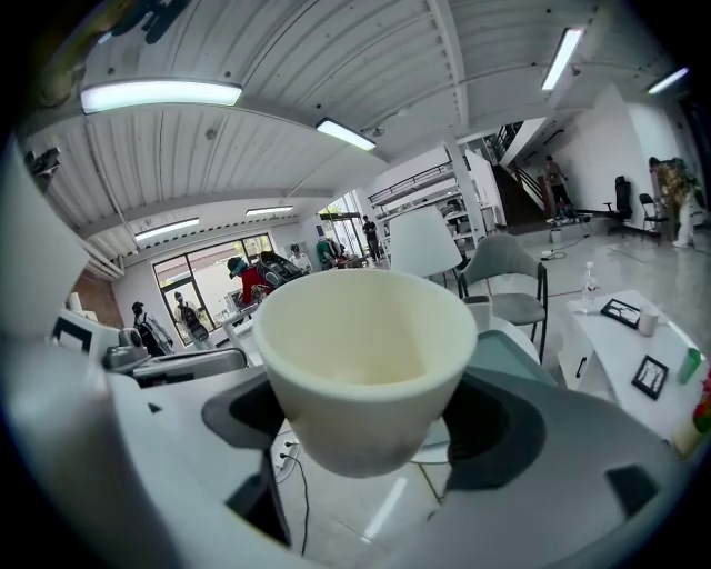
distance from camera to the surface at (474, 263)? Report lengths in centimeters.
approx. 97.9 centimeters

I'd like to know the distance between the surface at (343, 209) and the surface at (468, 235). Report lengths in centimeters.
approx. 383.4 centimeters

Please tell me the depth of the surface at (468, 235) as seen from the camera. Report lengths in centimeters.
approx. 282.3 centimeters

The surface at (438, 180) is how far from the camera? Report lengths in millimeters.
approx. 2941 millimeters

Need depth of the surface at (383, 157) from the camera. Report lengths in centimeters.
approx. 321.5 centimeters

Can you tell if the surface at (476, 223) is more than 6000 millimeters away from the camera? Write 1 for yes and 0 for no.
0

